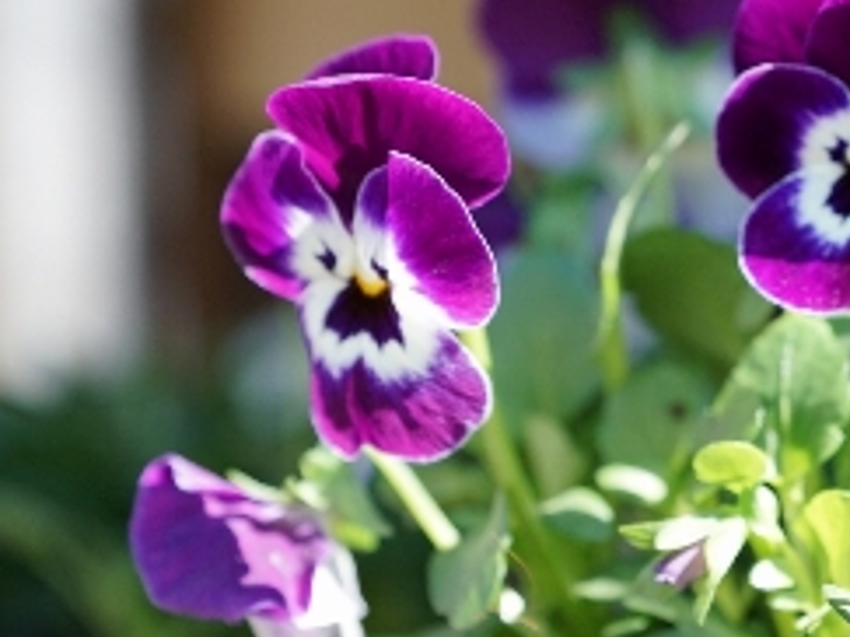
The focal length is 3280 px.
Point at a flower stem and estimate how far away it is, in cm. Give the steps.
Pixel: (617, 257)
Edge pixels: (606, 386), (673, 127)
Size in pixels = √((673 − 606)² + (386 − 127)²) = 268 px
Actual size ≈ 2.7 cm
Depth = focal length × actual size / size in pixels = 3280 × 2.7 / 268 = 33.0 cm
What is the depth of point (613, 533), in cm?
32.1
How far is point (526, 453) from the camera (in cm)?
33.3
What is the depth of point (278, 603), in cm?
31.1
